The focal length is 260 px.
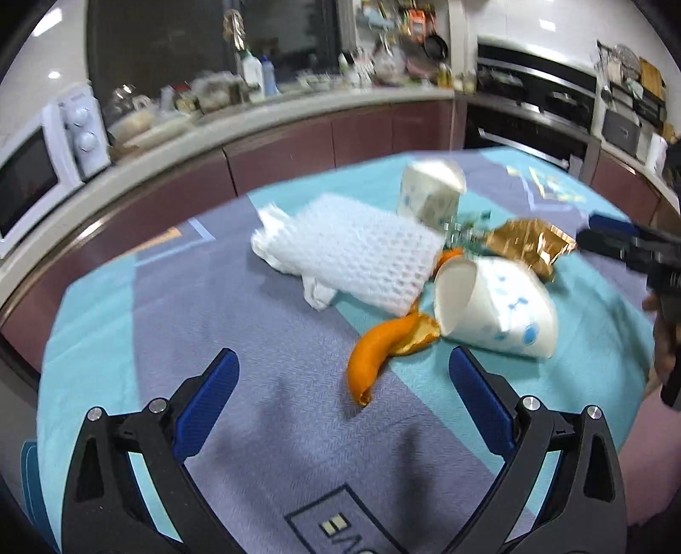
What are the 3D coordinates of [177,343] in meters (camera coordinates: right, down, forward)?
(-0.134, 0.054, 0.176)

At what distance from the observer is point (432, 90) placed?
1.02 meters

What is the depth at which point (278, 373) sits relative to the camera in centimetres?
16.1

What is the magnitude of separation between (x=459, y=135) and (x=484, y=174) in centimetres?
129.3

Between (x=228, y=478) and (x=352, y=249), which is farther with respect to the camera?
(x=352, y=249)

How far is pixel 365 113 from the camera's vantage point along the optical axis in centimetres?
77.1

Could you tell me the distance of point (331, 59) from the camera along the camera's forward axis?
1.26 metres

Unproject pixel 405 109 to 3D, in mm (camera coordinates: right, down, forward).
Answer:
(268, -720, 937)

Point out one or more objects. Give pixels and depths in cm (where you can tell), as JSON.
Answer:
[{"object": "white foam net sleeve", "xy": [357, 260]}, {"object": "table", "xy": [170, 341], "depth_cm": 17.7}, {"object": "curled orange peel", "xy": [374, 353], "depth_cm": 14.5}]

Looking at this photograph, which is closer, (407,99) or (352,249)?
(352,249)

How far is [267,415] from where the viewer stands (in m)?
0.14

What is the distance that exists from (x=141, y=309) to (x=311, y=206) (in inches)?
7.78

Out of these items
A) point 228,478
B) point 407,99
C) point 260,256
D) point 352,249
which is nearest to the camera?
point 228,478

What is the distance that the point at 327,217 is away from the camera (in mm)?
211

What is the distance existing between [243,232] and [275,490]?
250 mm

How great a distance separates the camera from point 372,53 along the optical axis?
1.15 metres

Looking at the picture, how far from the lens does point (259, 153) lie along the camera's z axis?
55.4cm
